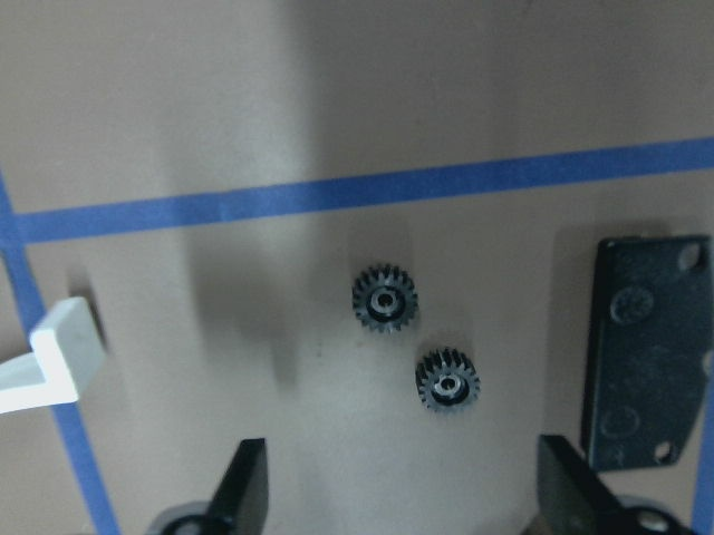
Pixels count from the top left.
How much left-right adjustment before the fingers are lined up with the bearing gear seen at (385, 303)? left: 4 millimeters
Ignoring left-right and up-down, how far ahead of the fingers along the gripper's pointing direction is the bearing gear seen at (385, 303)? about 18 millimeters
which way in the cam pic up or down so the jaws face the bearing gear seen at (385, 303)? up
